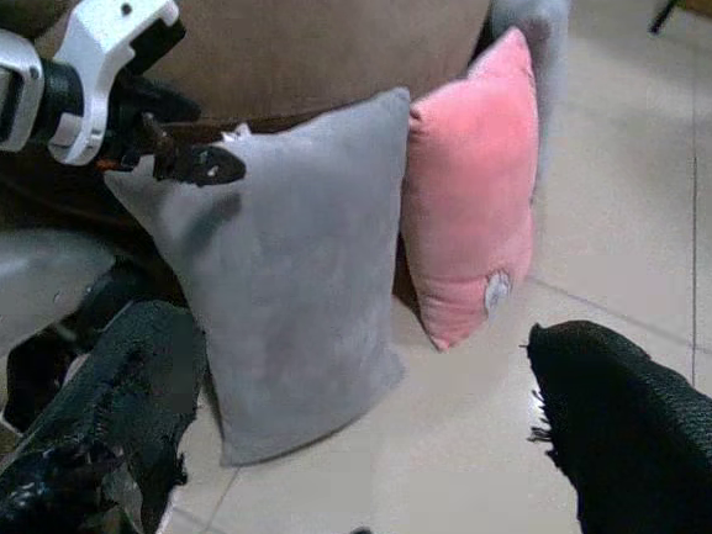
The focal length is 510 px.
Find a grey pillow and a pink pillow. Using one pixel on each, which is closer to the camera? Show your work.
Grey pillow: at (288, 263), depth ≈ 44.8 cm
Pink pillow: at (473, 204), depth ≈ 61.2 cm
Depths: 44.8 < 61.2
Answer: grey pillow
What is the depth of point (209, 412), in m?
0.691
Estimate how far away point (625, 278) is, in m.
0.865
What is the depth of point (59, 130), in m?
0.284
